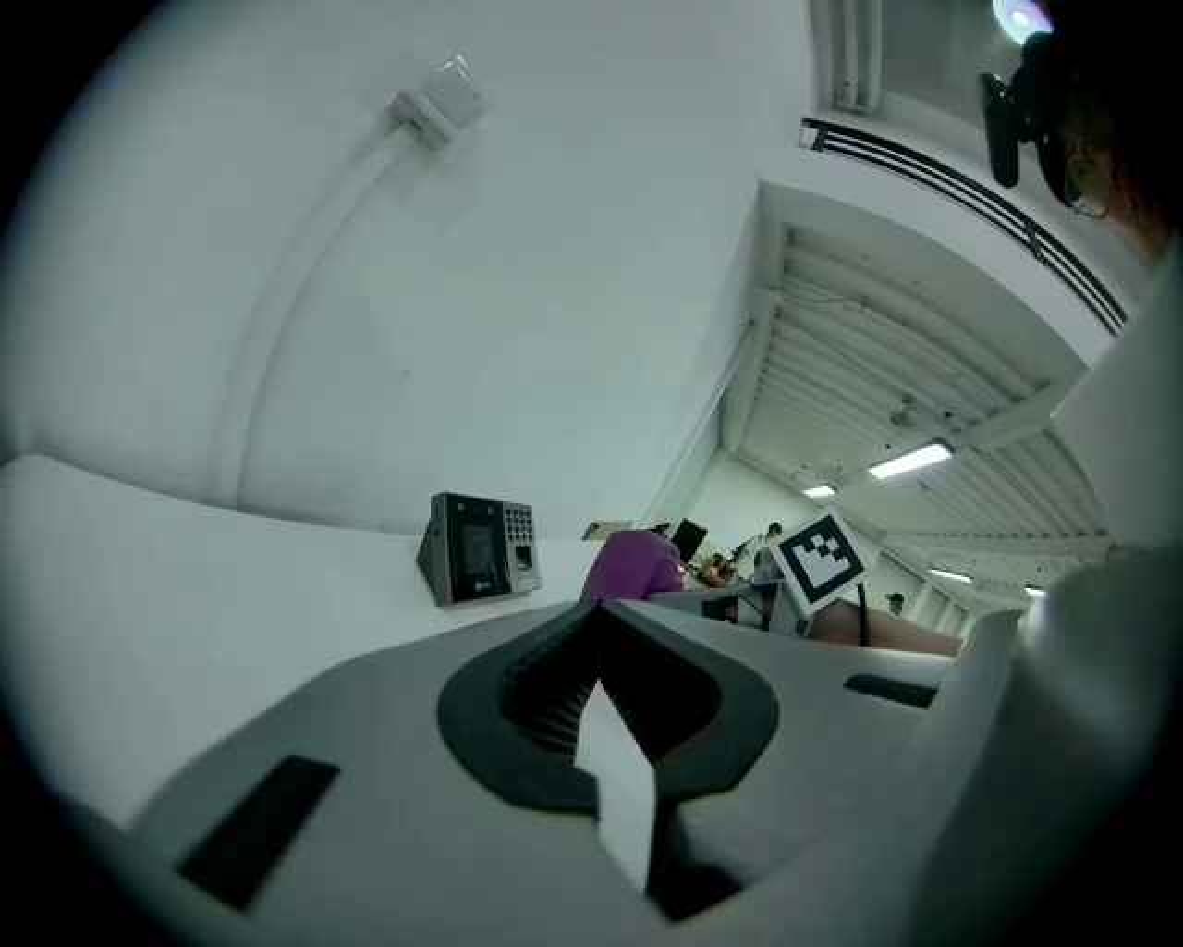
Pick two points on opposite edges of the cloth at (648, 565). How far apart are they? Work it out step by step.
Physical size ≈ 9.0 cm
Edges: (592, 565), (679, 565)
Apparent size = 679 − 592 = 87 px
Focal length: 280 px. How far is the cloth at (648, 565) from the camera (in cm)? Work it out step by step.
Depth = focal length × physical size / apparent size = 280 × 9.0 / 87 = 29.0 cm
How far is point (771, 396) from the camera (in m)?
3.10
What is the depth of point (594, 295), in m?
0.53
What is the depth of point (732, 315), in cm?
144.6
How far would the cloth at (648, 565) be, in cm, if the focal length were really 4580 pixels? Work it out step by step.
Depth = focal length × physical size / apparent size = 4580 × 9.0 / 87 = 473.8 cm
